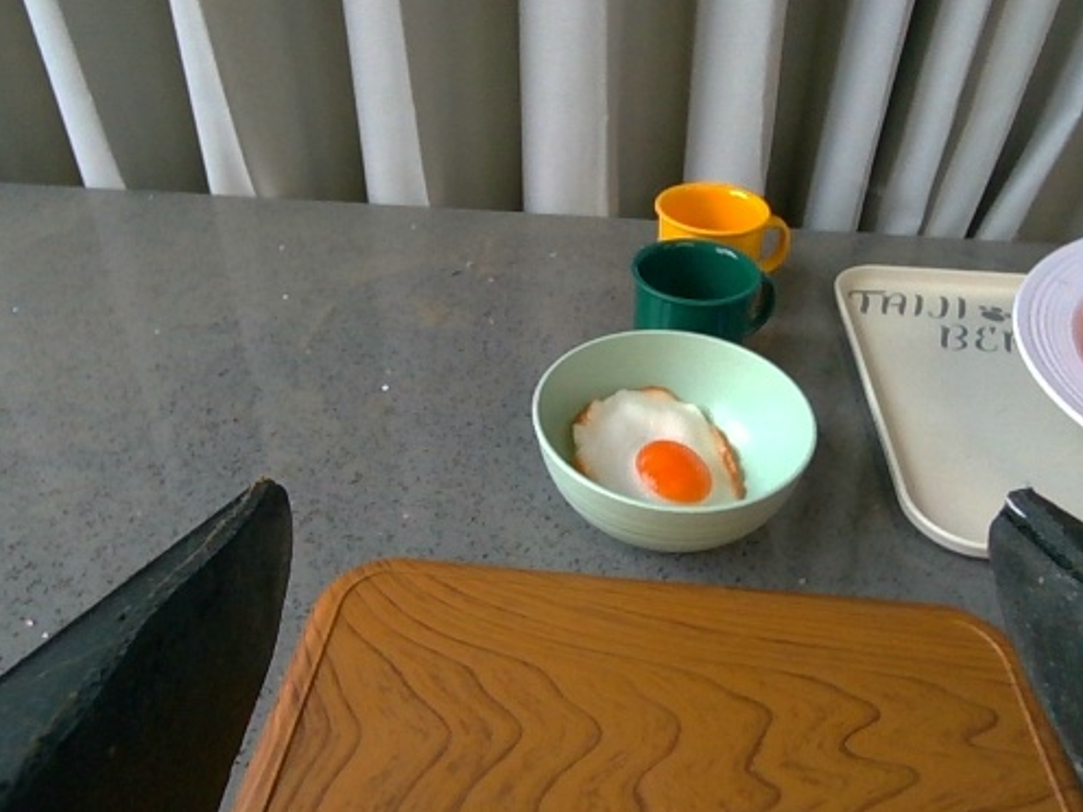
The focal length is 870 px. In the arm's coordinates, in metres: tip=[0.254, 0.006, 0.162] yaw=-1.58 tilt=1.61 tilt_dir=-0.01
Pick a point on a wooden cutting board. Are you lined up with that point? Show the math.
Wooden cutting board: at (461, 699)
Going straight down, the gripper lands: below the picture
Gap right in the picture ≈ -0.037 m
Gap up in the picture ≈ 0.140 m
Picture right, in the arm's axes = (cos(yaw), sin(yaw)) = (cos(-1.58), sin(-1.58)) = (-0.009, -1.000)
Picture up, in the arm's axes = (-sin(yaw), cos(yaw)) = (1.000, -0.009)
Move = gap right * picture right + gap up * picture up = -0.037 * (-0.009, -1.000) + 0.140 * (1.000, -0.009) = (0.140, 0.036) m
New position = tip + move = (0.254, 0.006) + (0.140, 0.036) = (0.394, 0.042) m
Length of the move = sqrt(0.140^2 + 0.036^2) = 0.145 m
Lined up (within 0.02 m)? 0.145 >= 0.02, so no
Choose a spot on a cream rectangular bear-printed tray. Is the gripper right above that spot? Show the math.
Cream rectangular bear-printed tray: at (972, 431)
Going straight down, the gripper lands: below the picture
Gap right in the picture ≈ 0.226 m
Gap up in the picture ≈ 0.313 m
Picture right, in the arm's axes = (cos(yaw), sin(yaw)) = (cos(-1.58), sin(-1.58)) = (-0.009, -1.000)
Picture up, in the arm's axes = (-sin(yaw), cos(yaw)) = (1.000, -0.009)
Move = gap right * picture right + gap up * picture up = 0.226 * (-0.009, -1.000) + 0.313 * (1.000, -0.009) = (0.311, -0.229) m
New position = tip + move = (0.254, 0.006) + (0.311, -0.229) = (0.565, -0.223) m
Length of the move = sqrt(0.311^2 + (-0.229)^2) = 0.386 m
Lined up (within 0.02 m)? 0.386 >= 0.02, so no
